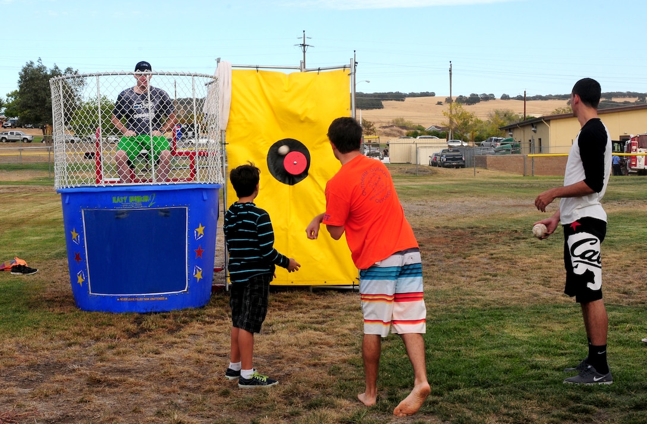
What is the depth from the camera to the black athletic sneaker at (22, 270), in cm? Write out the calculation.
Opposite edges: (10, 269), (37, 270)
Actual size parallel to the image plane ≈ 38.7 cm
Size in pixels = √((37 − 10)² + (270 − 269)²) = 27 px
Focal length ≈ 660 px
Depth = focal length × actual size ÷ size in pixels = 660 × 38.7 ÷ 27 = 946.0 cm
